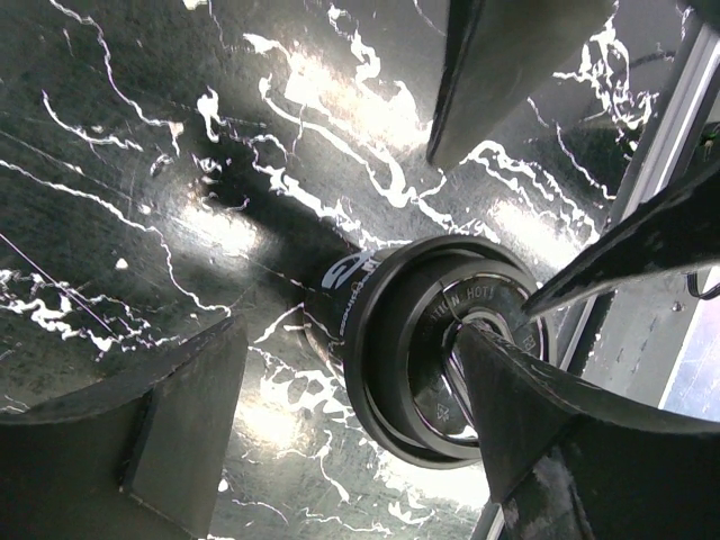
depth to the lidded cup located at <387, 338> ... 0.146 meters.
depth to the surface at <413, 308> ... 0.144 meters.
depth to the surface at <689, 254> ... 0.080 meters.
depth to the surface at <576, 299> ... 0.113 meters.
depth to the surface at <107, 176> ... 0.192 meters.
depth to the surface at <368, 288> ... 0.154 meters.
